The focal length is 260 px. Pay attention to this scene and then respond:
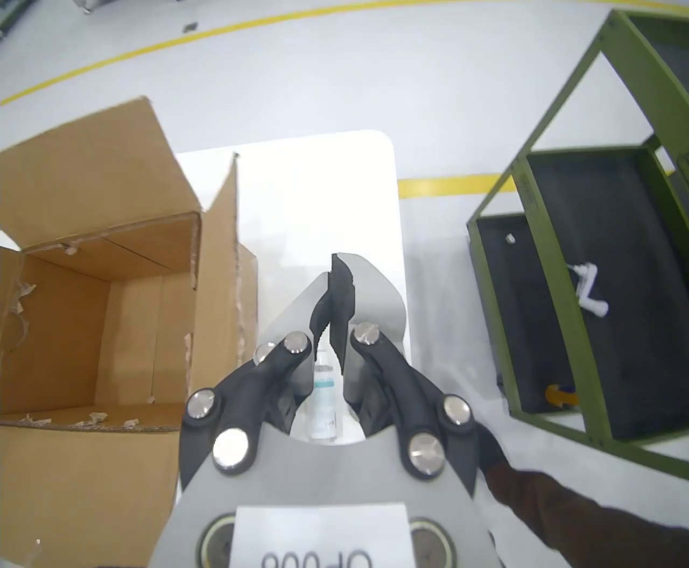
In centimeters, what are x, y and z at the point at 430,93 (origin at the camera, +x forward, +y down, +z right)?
(128.5, -94.6, 49.9)

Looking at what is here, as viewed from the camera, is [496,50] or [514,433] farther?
[496,50]

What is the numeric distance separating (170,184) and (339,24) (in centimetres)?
195.8

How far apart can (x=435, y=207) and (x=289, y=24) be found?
64.02 inches

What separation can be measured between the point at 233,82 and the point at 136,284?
157.4cm

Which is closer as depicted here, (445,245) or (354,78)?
(445,245)

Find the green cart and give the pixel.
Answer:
(553, 300)

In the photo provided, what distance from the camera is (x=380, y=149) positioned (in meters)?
0.49

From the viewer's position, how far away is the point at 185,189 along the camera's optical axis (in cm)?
29.7

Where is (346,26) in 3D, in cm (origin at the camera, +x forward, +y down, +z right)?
(152.2, -156.7, 8.0)

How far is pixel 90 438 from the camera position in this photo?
0.780 ft

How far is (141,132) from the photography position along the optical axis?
255mm

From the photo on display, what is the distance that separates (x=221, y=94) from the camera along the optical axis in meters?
1.48

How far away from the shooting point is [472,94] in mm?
1250

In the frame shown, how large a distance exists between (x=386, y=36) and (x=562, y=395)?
197.0 cm

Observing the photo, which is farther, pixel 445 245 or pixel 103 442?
pixel 445 245

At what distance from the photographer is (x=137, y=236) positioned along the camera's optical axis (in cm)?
35.5

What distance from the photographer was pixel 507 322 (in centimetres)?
82.2
